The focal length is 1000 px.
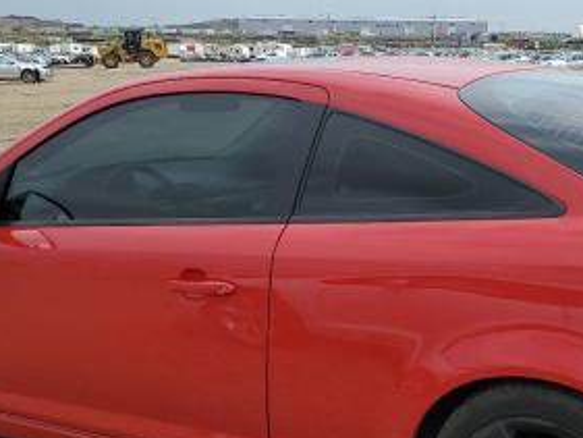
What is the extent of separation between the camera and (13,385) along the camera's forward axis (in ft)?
11.9

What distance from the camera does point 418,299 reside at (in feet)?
8.49

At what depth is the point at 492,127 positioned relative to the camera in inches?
106

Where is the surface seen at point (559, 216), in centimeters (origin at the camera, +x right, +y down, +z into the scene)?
(67, -1, 246)

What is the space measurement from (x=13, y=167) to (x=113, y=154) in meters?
0.41

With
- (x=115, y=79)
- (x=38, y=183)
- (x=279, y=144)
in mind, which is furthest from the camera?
(x=115, y=79)

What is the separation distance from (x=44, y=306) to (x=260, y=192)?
907 millimetres

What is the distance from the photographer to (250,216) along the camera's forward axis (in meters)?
3.00

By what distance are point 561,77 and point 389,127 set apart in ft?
2.97

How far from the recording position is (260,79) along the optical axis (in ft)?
10.4

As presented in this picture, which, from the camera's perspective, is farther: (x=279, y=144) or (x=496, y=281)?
(x=279, y=144)

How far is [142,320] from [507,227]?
1.23 m

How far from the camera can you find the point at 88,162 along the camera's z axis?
3.50 metres

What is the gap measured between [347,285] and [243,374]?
47 centimetres

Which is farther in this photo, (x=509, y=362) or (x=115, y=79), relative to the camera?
(x=115, y=79)

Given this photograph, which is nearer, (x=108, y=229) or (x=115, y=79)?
(x=108, y=229)

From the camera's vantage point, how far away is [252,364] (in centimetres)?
293

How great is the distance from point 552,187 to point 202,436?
135cm

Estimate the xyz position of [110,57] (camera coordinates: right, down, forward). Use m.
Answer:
(-11.24, -10.16, 66.17)

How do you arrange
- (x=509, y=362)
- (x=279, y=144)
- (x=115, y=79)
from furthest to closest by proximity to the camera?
(x=115, y=79)
(x=279, y=144)
(x=509, y=362)

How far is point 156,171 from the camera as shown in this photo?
331 cm

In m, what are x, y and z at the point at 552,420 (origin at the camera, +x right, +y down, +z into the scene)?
(0.64, 0.49, 2.38)

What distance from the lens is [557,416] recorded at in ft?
7.79
